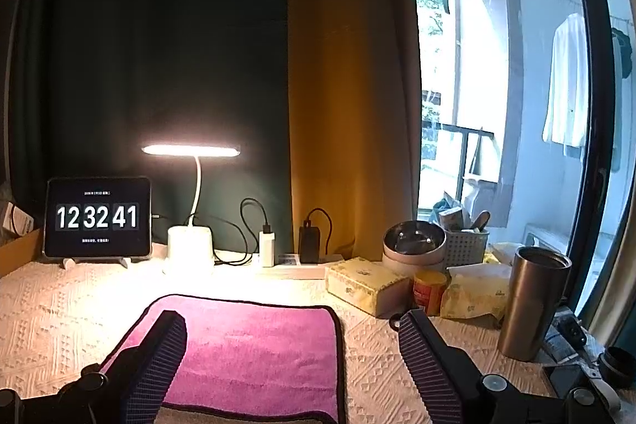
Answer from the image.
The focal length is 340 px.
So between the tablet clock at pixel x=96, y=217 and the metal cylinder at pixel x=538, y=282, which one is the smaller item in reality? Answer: the metal cylinder
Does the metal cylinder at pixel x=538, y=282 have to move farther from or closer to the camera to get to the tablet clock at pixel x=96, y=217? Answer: farther
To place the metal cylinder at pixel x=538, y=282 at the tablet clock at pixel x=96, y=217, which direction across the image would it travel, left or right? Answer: left
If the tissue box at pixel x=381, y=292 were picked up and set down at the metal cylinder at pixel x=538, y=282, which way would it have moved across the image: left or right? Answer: right
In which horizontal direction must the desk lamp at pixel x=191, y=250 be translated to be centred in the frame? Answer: right
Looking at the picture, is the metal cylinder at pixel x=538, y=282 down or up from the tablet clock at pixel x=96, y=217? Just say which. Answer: down
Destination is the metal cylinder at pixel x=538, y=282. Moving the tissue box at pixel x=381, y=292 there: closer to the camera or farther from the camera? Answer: closer
